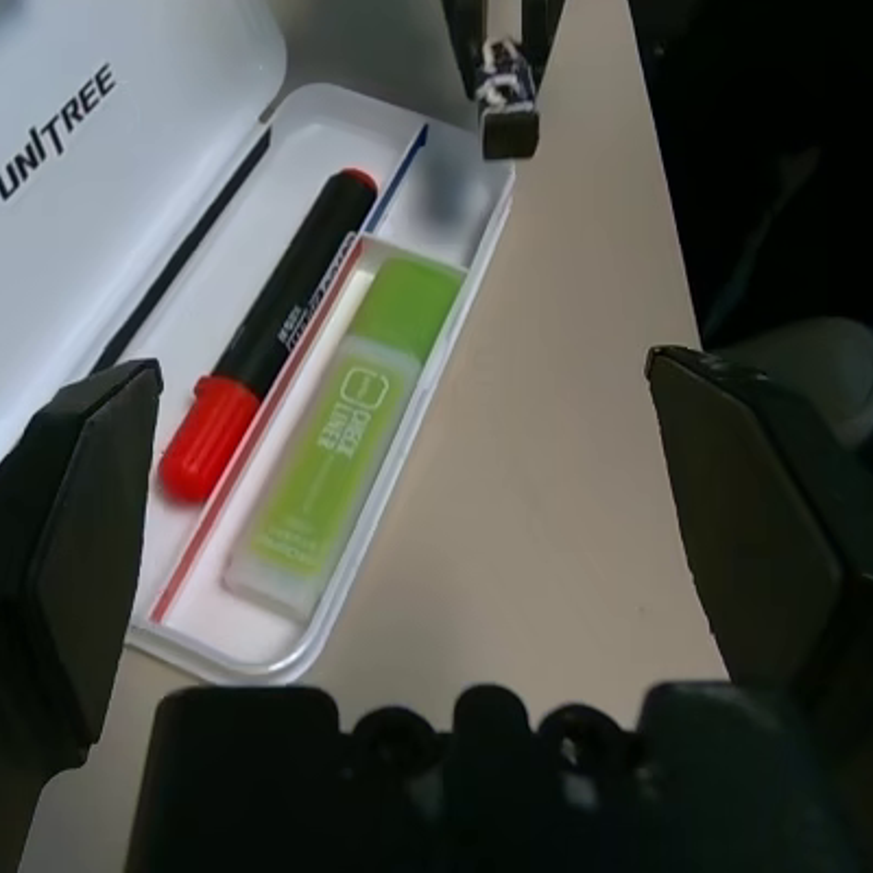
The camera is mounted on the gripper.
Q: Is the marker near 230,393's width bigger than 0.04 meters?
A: no
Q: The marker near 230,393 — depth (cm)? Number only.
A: 23.3
